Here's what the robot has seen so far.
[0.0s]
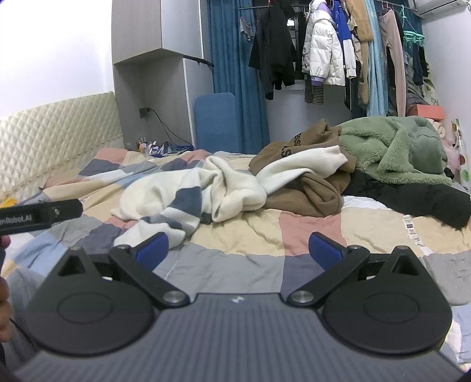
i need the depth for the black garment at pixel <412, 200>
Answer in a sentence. I'd estimate 21.7 in.
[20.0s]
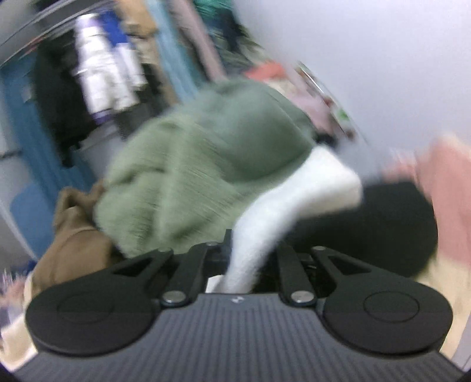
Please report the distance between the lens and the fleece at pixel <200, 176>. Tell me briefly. Maybe 13.6 in.
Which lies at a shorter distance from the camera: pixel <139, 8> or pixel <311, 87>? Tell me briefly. pixel <139, 8>
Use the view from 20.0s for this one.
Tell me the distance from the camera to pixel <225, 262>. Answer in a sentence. That's 3.8 in.
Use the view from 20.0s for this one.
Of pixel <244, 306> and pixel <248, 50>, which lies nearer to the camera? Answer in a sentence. Pixel <244, 306> is in front.
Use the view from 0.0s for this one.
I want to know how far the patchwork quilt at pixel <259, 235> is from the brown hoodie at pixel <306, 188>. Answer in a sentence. The distance is about 8.7 in.
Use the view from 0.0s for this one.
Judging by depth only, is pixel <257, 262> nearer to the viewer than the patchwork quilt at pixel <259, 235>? yes
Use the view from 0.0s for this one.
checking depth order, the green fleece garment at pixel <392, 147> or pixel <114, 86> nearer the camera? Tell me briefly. Should be the green fleece garment at pixel <392, 147>.
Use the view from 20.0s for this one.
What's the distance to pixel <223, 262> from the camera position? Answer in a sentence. Its depth is about 3.8 in.
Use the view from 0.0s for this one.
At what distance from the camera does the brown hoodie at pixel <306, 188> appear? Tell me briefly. About 26.8 in.
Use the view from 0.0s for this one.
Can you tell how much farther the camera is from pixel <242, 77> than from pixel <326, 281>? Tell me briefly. Roughly 97.1 in.
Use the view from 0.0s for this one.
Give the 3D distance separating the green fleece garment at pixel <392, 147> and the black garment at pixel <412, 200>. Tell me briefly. ~10.0 in
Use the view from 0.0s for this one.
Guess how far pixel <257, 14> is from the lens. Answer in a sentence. It's 83.2 in away.
